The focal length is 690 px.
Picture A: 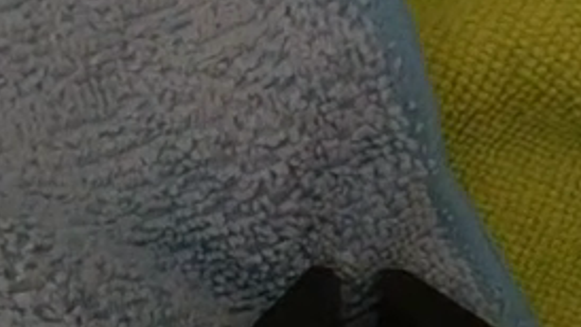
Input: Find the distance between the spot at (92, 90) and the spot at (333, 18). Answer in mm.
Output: 37 mm
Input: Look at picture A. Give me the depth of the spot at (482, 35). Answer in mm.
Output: 102 mm
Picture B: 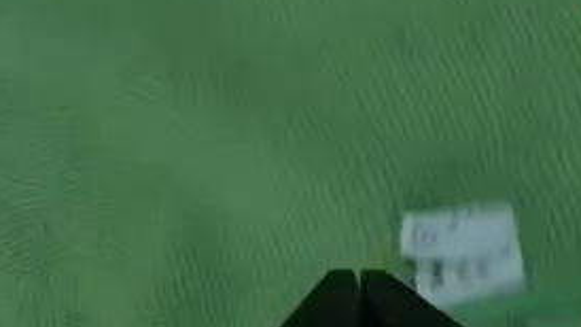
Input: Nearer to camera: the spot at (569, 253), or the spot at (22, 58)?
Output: the spot at (569, 253)
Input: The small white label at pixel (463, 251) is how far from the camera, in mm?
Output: 147 mm
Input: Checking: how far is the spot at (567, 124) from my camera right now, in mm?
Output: 146 mm
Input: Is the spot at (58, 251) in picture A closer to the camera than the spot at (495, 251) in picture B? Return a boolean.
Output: true
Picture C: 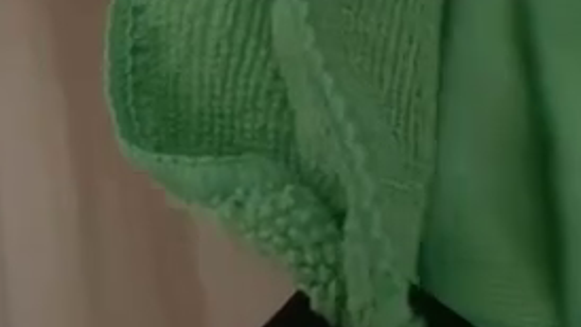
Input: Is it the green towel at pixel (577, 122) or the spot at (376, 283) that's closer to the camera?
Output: the spot at (376, 283)
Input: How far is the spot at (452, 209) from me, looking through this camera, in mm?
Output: 151 mm
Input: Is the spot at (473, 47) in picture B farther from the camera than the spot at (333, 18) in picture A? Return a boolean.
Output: true
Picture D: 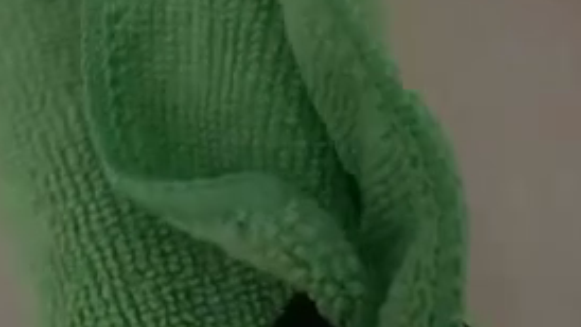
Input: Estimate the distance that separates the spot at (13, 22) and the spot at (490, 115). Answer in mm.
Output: 104 mm
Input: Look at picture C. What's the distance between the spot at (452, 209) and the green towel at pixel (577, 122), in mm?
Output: 34 mm
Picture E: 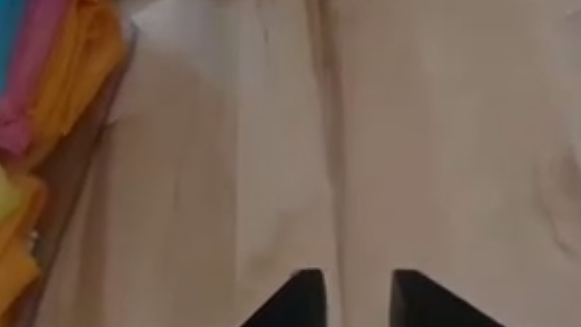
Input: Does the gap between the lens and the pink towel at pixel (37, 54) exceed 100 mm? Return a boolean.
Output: true
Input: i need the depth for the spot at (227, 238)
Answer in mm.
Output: 294 mm
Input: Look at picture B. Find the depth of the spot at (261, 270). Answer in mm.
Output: 153 mm
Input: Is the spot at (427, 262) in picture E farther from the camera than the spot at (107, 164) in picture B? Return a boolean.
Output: true
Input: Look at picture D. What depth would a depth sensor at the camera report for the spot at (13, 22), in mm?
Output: 147 mm
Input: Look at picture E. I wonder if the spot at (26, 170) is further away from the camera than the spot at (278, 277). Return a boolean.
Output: true
